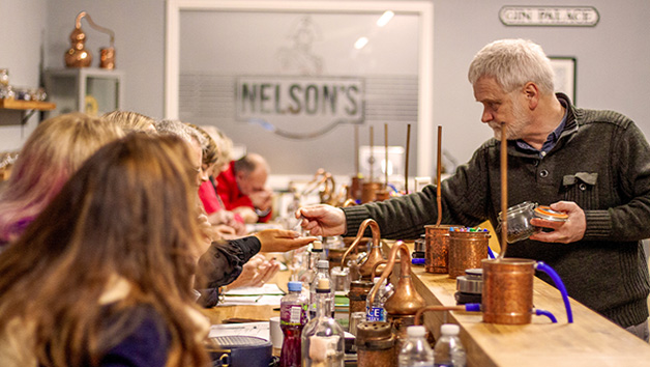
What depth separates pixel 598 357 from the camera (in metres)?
1.09

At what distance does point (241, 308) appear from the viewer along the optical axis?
2.47 m

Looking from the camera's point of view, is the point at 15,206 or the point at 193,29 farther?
the point at 193,29

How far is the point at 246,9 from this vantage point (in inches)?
253

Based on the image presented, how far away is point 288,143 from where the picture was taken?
262 inches

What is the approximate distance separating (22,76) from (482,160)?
4451 mm

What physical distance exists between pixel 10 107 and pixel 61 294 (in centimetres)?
398

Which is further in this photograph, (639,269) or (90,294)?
(639,269)

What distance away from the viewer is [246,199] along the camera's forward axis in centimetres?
566

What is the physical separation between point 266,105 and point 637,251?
4.75m

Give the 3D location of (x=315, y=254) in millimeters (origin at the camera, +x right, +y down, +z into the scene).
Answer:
(-31, 224, 2199)

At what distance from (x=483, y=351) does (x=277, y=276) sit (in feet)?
7.30

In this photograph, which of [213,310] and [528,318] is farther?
[213,310]

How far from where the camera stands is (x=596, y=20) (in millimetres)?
6434

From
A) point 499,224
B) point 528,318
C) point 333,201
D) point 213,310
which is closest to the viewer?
point 528,318

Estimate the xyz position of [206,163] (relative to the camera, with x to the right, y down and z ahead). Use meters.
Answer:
(-0.57, -0.10, 3.37)

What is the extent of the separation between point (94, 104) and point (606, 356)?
5.53 meters

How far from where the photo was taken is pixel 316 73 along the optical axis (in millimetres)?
6664

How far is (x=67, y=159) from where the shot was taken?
1.39m

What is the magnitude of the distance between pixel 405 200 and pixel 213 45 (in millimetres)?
4460

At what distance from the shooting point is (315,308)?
169cm

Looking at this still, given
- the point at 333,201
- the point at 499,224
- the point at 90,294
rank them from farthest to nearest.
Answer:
1. the point at 333,201
2. the point at 499,224
3. the point at 90,294

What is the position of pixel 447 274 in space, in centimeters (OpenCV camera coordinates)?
(32, 23, 179)
